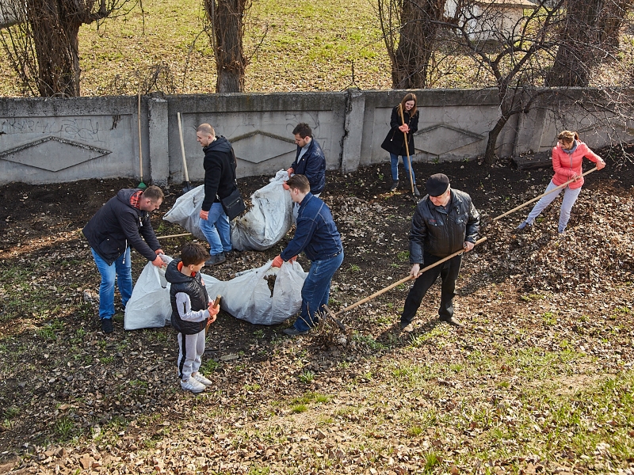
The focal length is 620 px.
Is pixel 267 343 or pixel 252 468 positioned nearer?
pixel 252 468

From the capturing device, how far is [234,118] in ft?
30.3

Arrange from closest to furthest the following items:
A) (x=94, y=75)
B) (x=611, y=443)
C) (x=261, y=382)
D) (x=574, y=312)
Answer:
(x=611, y=443), (x=261, y=382), (x=574, y=312), (x=94, y=75)

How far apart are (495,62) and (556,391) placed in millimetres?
5743

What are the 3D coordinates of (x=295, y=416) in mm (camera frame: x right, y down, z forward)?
(-167, 1430, 4910)

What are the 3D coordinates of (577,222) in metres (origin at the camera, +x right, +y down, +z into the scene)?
(3.47, -0.20, 8.21)

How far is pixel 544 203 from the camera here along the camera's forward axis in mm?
7965

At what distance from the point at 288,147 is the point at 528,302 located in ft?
14.8

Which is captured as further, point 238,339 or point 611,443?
point 238,339

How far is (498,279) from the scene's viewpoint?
7262 millimetres

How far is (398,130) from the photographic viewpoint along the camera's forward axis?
902 cm

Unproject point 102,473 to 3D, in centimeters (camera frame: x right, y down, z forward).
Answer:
(-150, 166, 431)

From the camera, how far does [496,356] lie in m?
5.77

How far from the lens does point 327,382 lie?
5.39 m

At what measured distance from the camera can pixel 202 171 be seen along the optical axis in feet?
30.7

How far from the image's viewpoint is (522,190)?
9.53m

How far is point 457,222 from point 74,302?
4.00m

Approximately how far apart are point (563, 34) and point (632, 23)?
322cm

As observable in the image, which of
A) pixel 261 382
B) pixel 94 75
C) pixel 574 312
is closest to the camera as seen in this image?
pixel 261 382

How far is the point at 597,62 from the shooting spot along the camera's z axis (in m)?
9.55

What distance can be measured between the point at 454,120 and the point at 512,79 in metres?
1.08

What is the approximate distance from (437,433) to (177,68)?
10260 mm
